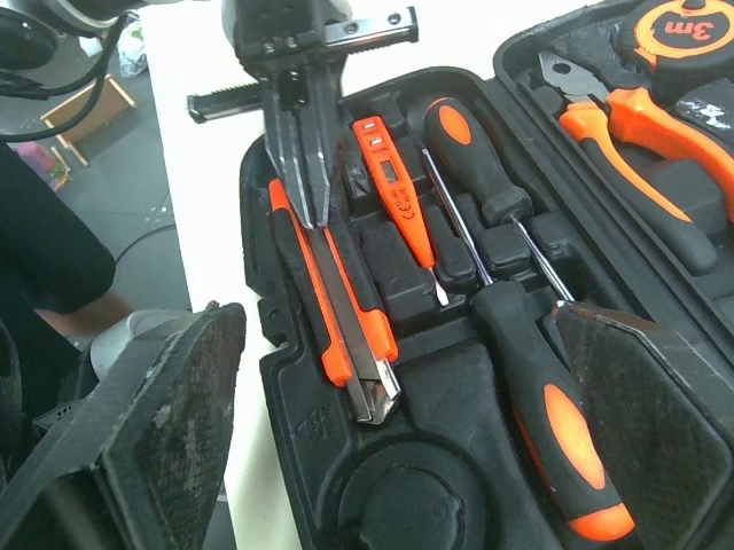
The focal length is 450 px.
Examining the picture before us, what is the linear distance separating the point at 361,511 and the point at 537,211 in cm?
15.0

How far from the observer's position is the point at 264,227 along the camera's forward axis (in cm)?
22.3

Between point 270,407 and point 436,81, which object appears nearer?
point 270,407

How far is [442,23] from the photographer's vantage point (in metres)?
0.350

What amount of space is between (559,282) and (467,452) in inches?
3.16

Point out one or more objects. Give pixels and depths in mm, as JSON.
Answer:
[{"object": "orange-and-black utility knife", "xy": [343, 321], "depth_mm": 187}]

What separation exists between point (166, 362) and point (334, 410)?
115mm

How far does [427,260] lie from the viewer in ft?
0.666

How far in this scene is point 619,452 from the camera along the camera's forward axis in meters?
0.077

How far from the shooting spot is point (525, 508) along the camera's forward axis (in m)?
0.147

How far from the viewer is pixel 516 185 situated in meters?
0.219

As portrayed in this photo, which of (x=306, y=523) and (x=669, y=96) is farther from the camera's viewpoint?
(x=669, y=96)

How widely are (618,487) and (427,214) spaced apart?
0.156m

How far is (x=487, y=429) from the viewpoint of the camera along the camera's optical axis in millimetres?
165

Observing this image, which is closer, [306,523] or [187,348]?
[187,348]

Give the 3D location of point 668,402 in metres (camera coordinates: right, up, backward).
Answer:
(0.044, -0.018, -0.064)

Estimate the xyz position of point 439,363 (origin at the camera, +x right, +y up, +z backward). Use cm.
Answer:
(2.9, -3.4, -17.8)

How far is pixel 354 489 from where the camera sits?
161 mm
